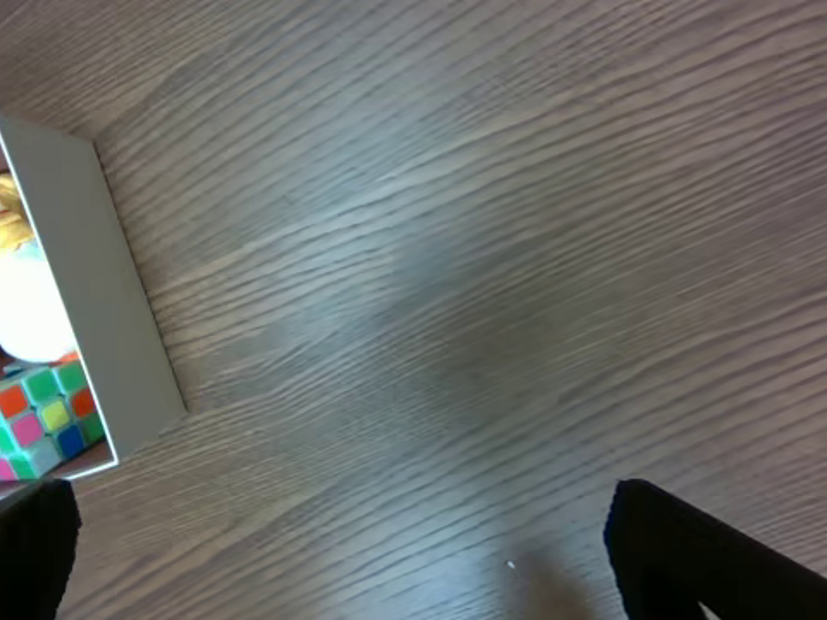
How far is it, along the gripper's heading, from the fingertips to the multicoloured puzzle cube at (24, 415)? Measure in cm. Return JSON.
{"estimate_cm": 19.4}
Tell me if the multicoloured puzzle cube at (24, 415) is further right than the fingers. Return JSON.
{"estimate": false}
